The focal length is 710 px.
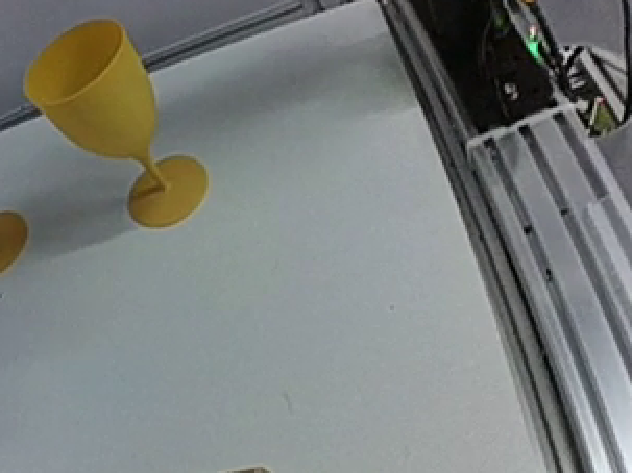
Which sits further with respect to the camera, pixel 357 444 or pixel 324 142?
pixel 324 142

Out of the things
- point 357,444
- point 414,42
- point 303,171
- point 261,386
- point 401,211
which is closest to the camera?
point 357,444

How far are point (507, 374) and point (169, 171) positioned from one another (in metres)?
0.340

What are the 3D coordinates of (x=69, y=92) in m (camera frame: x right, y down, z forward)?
(-0.180, -0.107, 0.494)

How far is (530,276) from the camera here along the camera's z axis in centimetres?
46.3

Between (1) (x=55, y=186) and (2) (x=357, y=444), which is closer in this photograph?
(2) (x=357, y=444)

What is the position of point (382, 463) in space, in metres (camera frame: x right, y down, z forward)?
(0.045, 0.142, 0.433)

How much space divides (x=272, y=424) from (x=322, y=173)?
0.207 m

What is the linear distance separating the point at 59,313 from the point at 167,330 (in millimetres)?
108

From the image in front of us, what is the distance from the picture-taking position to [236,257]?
54.9 centimetres

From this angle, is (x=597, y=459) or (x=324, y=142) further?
(x=324, y=142)

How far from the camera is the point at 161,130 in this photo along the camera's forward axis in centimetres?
65.2

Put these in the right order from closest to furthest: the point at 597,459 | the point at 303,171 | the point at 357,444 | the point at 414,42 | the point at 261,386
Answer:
the point at 597,459 < the point at 357,444 < the point at 261,386 < the point at 303,171 < the point at 414,42

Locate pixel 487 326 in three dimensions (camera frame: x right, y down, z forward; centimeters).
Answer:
(11.5, 5.9, 46.4)

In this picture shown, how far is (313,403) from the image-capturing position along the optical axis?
0.467 metres

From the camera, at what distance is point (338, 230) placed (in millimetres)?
538

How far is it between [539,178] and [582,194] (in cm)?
3.6

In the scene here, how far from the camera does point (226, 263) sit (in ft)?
1.799

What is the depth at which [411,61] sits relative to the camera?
0.608m

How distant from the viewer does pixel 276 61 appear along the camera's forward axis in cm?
66.0

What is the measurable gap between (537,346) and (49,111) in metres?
0.366

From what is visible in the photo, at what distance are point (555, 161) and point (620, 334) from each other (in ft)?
0.456

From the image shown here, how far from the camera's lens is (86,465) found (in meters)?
0.483
